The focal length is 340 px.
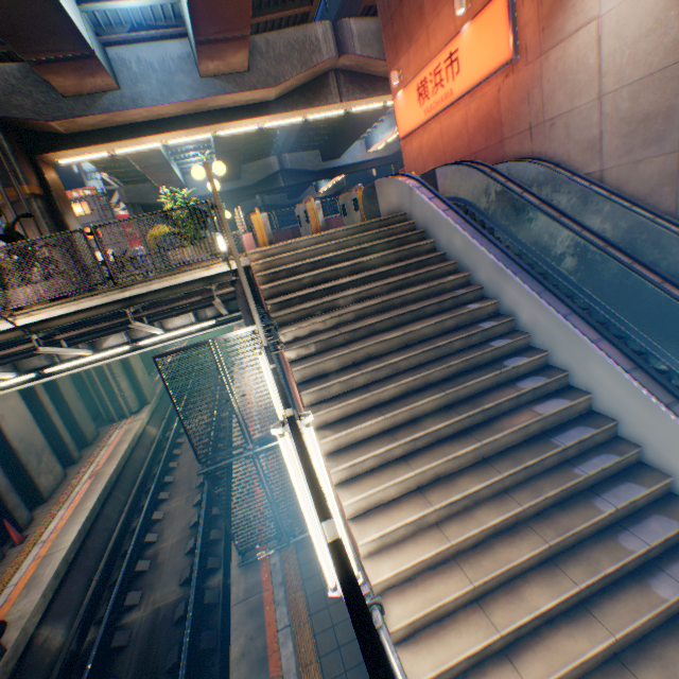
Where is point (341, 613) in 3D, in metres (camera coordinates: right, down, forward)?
(0.03, 4.78, 5.91)

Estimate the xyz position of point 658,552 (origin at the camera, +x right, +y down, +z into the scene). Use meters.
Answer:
(3.71, 2.48, 3.95)

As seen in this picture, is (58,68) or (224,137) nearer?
(58,68)

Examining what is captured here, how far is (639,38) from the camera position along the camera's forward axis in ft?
21.9

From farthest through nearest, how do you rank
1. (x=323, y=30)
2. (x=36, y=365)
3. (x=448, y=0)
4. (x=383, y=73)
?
1. (x=383, y=73)
2. (x=323, y=30)
3. (x=448, y=0)
4. (x=36, y=365)

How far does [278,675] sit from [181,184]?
35696 mm

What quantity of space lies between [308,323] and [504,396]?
3.40m

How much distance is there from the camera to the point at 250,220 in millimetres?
10750

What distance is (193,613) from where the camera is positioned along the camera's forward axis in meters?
7.67

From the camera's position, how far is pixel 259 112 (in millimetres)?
16938

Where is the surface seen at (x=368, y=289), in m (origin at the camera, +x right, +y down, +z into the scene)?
(0.57, -0.99, 6.66)

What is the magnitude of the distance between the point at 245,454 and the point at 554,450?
5.32 m

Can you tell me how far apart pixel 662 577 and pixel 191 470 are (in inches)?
549

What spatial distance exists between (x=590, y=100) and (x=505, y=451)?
27.7 ft

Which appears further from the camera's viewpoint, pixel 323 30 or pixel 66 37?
pixel 323 30

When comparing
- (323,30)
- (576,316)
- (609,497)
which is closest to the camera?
(609,497)

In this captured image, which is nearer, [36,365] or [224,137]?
[36,365]

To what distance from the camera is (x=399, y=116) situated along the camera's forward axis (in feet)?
48.3

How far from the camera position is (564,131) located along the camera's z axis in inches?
336

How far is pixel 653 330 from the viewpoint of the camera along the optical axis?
5789 millimetres

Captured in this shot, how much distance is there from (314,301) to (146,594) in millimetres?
8769

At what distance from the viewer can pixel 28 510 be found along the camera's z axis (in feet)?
35.2

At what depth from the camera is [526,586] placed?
375 cm
